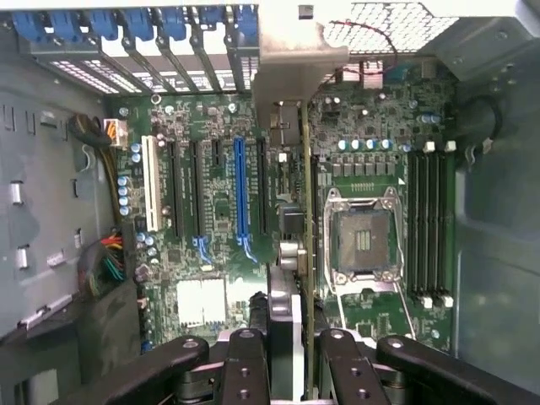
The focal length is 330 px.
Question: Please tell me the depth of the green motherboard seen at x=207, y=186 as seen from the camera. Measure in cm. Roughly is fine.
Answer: approx. 31 centimetres

